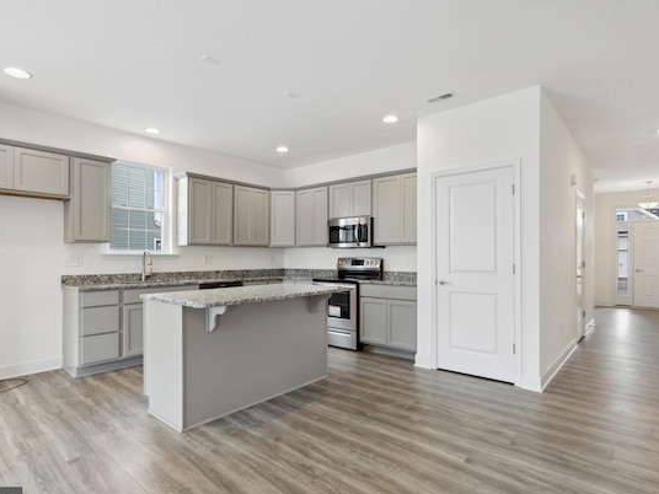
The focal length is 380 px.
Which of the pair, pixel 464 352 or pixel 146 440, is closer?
pixel 146 440

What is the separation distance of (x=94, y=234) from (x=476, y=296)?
13.7 feet

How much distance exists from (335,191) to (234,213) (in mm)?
1548

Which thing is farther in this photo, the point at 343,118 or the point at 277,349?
the point at 343,118

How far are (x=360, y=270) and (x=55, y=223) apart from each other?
3781mm

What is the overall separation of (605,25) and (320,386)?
3.53 metres

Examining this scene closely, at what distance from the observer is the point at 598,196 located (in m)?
9.30

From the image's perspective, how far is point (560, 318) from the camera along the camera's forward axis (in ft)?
13.5

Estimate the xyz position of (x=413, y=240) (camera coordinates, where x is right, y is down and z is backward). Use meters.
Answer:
(1.07, -0.08, -4.76)

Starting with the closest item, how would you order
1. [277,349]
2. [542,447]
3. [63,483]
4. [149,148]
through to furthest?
[63,483] → [542,447] → [277,349] → [149,148]

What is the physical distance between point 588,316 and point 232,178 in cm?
631

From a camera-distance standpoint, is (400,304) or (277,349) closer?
(277,349)

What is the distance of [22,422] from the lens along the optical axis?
108 inches

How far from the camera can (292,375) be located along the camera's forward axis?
338 centimetres

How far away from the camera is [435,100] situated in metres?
3.73

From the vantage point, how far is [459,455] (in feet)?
7.52

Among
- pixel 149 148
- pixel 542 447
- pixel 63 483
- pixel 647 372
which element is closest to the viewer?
pixel 63 483

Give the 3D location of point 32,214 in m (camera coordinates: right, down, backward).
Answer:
(-3.16, -0.34, -4.01)

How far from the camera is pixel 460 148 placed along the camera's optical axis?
12.8 ft

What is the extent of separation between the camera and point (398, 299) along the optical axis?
458 centimetres

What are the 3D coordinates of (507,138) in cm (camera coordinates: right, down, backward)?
(169, -103, -358)

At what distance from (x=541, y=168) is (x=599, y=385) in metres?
2.12

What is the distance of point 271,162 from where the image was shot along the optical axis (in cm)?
636
